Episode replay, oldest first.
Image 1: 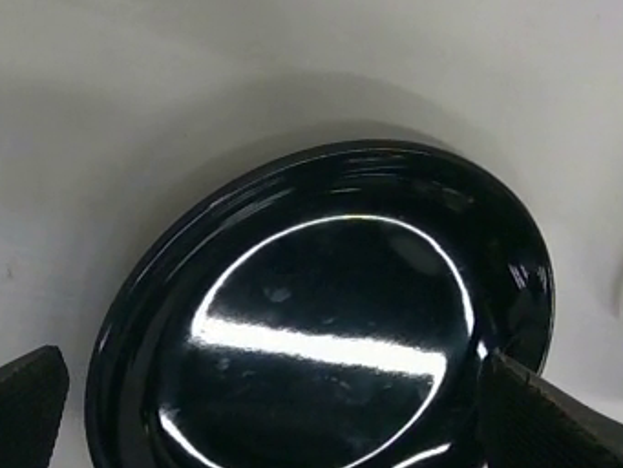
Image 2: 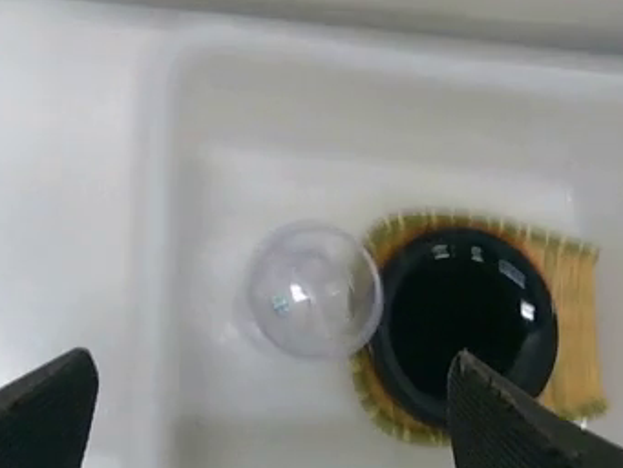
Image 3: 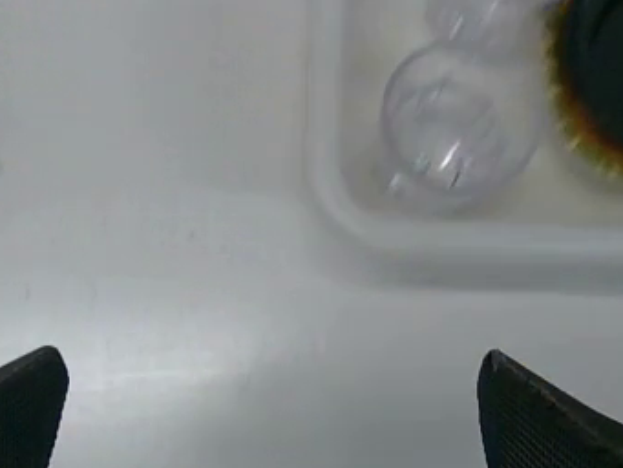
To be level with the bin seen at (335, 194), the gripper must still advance 0.162 m.
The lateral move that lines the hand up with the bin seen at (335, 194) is 0.023 m to the right.
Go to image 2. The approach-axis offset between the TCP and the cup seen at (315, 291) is 0.245 m.
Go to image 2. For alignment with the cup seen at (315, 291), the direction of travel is right.
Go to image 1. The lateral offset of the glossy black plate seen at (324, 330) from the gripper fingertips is 0.014 m to the right.
